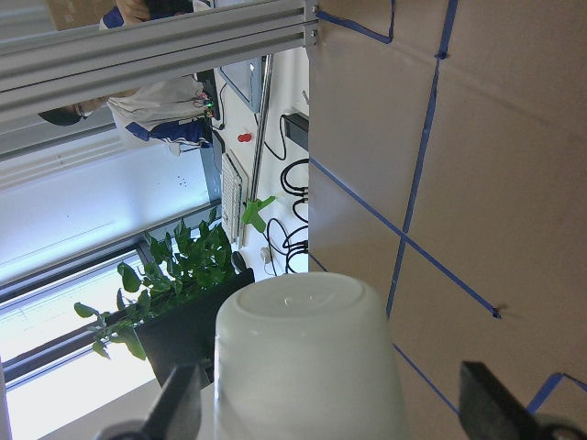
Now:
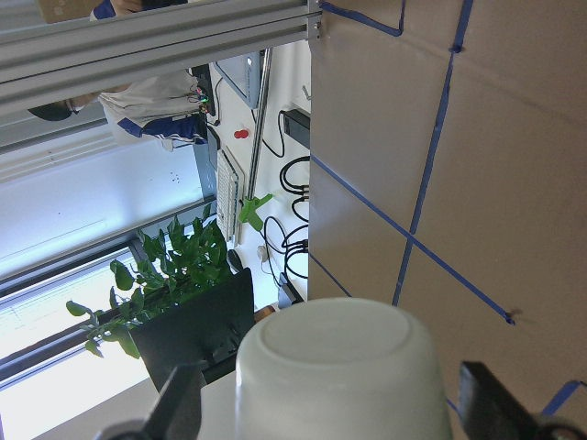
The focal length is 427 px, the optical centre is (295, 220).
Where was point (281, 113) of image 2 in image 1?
[282, 117]
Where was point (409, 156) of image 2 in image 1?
[401, 157]
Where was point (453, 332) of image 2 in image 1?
[445, 328]
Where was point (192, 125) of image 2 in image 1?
[198, 128]
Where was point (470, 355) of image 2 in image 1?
[462, 350]
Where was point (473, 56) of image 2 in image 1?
[457, 62]
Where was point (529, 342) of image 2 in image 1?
[516, 336]
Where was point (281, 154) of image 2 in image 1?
[282, 157]
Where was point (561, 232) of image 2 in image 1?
[542, 229]
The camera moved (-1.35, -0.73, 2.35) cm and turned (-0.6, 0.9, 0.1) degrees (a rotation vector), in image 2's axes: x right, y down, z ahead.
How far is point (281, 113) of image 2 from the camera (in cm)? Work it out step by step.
Same point in image 1: (282, 117)
Lens distortion: small
With the camera's turn undone = (282, 117) rotated by (0.6, -0.9, -0.1) degrees = (275, 112)
Disparity in x = 275 - 281 = -6 px, too small to triangulate
Estimated depth ≈ 88.0 cm
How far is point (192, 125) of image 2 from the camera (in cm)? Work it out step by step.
Same point in image 1: (198, 128)
Lens distortion: small
With the camera's turn undone = (198, 128) rotated by (0.6, -0.9, -0.1) degrees = (191, 123)
Disparity in y = 123 - 125 = -2 px, too small to triangulate
Estimated depth ≈ 165.7 cm
